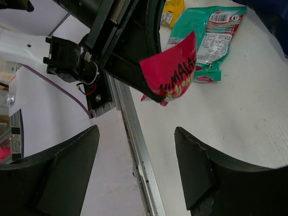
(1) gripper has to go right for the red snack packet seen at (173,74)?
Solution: Yes.
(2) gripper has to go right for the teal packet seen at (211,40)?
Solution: Yes.
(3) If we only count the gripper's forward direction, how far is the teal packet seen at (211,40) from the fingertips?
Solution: About 22.0 cm.
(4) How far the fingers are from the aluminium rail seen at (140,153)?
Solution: About 26.5 cm.
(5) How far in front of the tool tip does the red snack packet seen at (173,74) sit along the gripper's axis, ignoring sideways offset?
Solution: About 6.1 cm.
